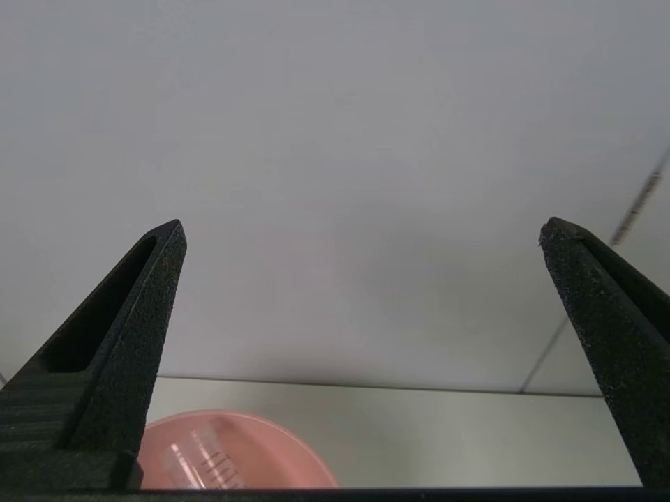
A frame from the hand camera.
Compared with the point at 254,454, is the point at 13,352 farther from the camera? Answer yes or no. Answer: yes
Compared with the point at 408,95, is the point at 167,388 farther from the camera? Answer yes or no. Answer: yes
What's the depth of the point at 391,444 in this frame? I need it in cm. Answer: around 32 cm
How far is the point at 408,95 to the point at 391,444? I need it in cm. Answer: around 24 cm
